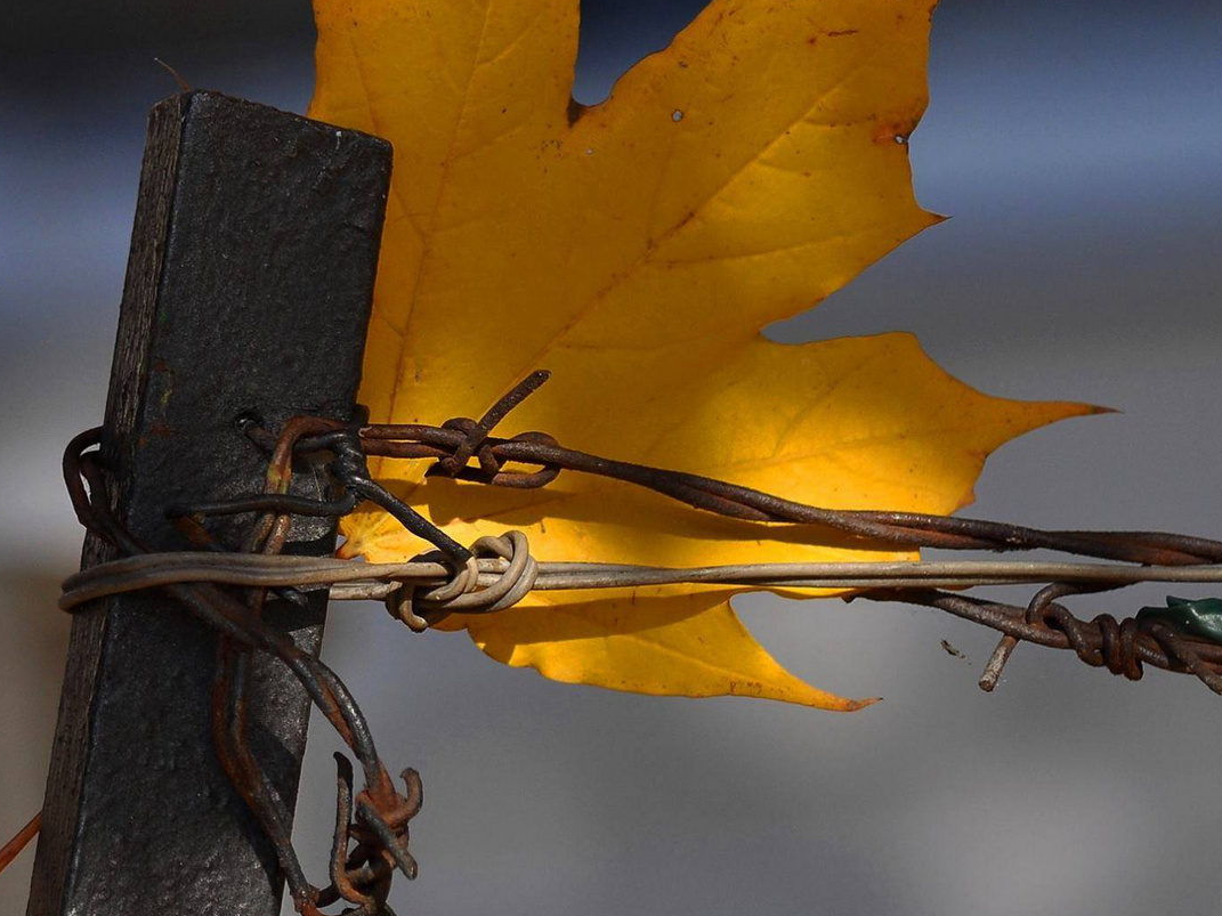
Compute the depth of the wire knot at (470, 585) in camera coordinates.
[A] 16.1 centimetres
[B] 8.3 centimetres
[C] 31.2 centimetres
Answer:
A
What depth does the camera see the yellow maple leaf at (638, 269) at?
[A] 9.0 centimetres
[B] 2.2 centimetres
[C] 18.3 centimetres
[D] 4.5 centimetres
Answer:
C
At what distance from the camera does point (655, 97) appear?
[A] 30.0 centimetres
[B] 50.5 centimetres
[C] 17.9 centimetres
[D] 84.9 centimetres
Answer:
C
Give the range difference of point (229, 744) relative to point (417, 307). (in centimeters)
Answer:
-2.4 centimetres
